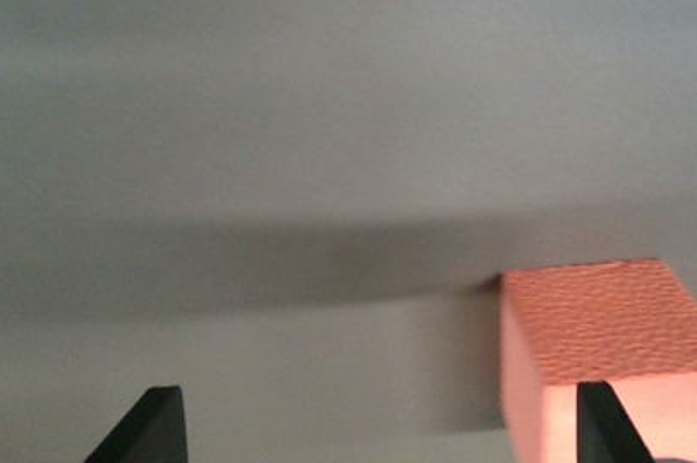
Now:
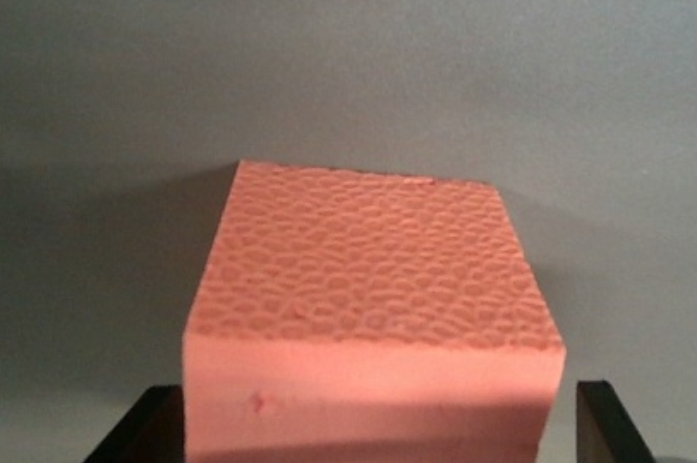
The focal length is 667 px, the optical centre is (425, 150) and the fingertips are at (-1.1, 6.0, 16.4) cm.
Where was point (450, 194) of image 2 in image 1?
[637, 272]
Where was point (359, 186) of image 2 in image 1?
[581, 276]
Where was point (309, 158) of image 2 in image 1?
[541, 262]
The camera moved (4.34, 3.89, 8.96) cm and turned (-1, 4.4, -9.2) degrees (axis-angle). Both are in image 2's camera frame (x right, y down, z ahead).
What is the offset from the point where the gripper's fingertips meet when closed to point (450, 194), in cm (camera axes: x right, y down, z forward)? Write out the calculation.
In image 1: (637, 272)
Lens distortion: small
Corrected for the turn = (637, 272) rotated by (1, -4.4, 9.2) degrees = (561, 285)
Disparity in x = 561 - 450 = 111 px
Pixels from centre = 561 - 425 = 136 px
Depth = (focal length * move right - pixels from centre * move ahead) / disparity = (667 * 4.34 - 136 * 8.96) / 111 = (2894.78 - 1218.56) / 111 = 1676.22 / 111 = 15.1 cm
Right of the camera = (x - centre x) * depth / focal length = (450 - 425) * 15.1 / 667 = 0.6 cm
Down from the camera = (y - centre y) * depth / focal length = (194 - 150) * 15.1 / 667 = 1.0 cm
From the fingertips = (right, down, depth) - fingertips = (0.6, 1.0, 15.1) - (-1.1, 6.0, 16.4) = (1.7, -5.0, -1.3) cm
Would the fingertips close on that exact spot? no
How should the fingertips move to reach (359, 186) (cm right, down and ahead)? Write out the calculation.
In image 1: (581, 276)
Lens distortion: small
Corrected for the turn = (581, 276) rotated by (1, -4.4, 9.2) degrees = (507, 281)
Disparity in x = 507 - 359 = 148 px
Pixels from centre = 507 - 425 = 82 px
Depth = (focal length * move right - pixels from centre * move ahead) / disparity = (667 * 4.34 - 82 * 8.96) / 148 = (2894.78 - 734.72) / 148 = 2160.06 / 148 = 14.6 cm
Right of the camera = (x - centre x) * depth / focal length = (359 - 425) * 14.6 / 667 = -1.4 cm
Down from the camera = (y - centre y) * depth / focal length = (186 - 150) * 14.6 / 667 = 0.8 cm
From the fingertips = (right, down, depth) - fingertips = (-1.4, 0.8, 14.6) - (-1.1, 6.0, 16.4) = (-0.3, -5.2, -1.8) cm
Would the fingertips close on that exact spot? no
